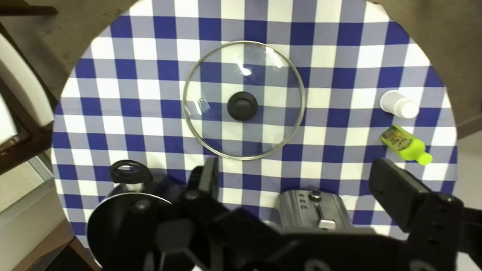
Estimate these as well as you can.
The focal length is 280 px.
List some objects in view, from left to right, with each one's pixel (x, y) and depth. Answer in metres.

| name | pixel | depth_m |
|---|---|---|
| black cooking pot | [137, 183] | 0.550 |
| glass pot lid | [243, 100] | 0.530 |
| silver toaster | [313, 208] | 0.561 |
| white bottle | [392, 101] | 0.511 |
| green bottle | [409, 147] | 0.483 |

